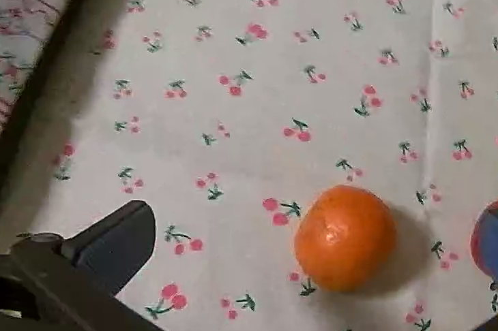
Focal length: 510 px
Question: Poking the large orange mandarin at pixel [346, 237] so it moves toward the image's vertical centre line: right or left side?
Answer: Right.

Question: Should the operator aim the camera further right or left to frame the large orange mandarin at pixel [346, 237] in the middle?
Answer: Right.

